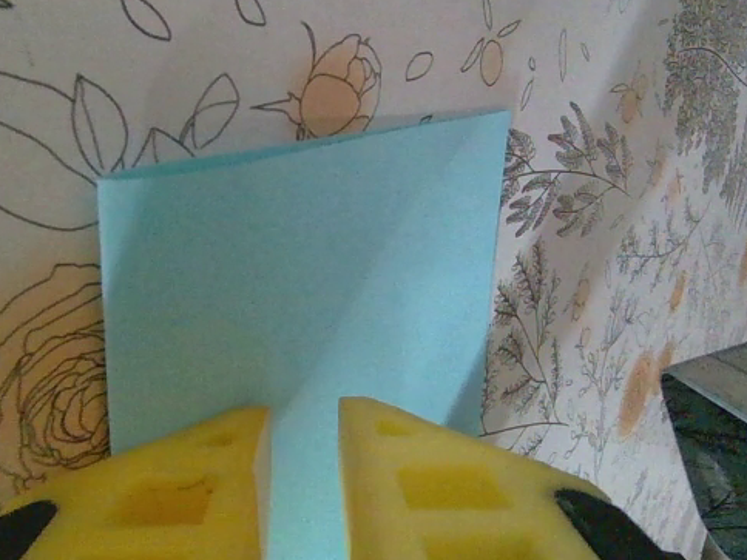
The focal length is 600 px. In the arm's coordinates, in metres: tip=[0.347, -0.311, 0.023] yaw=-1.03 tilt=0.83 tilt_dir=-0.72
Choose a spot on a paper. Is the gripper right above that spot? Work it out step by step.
Paper: at (304, 256)
Going straight down, the gripper lands at: (280, 415)
Gap right in the picture ≈ 0.005 m
Gap up in the picture ≈ 0.026 m
Picture right, in the arm's axes = (cos(yaw), sin(yaw)) = (cos(-1.03), sin(-1.03)) = (0.515, -0.857)
Picture up, in the arm's axes = (-sin(yaw), cos(yaw)) = (0.857, 0.515)
Move = gap right * picture right + gap up * picture up = 0.005 * (0.515, -0.857) + 0.026 * (0.857, 0.515) = (0.025, 0.009) m
Target = tip + move = (0.347, -0.311) + (0.025, 0.009) = (0.372, -0.302) m
Length of the move = sqrt(0.025^2 + 0.009^2) = 0.027 m
Lined up (within 0.02 m)? 0.027 >= 0.02, so no
